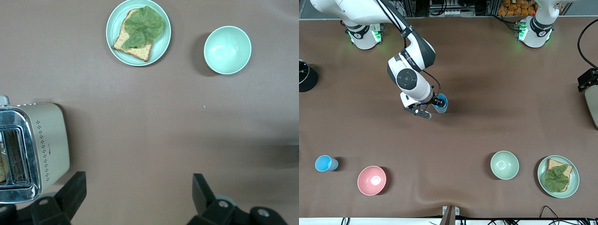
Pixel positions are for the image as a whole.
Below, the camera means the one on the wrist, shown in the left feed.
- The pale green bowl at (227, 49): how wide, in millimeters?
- 134 mm
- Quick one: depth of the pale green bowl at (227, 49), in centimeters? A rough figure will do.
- 56 cm
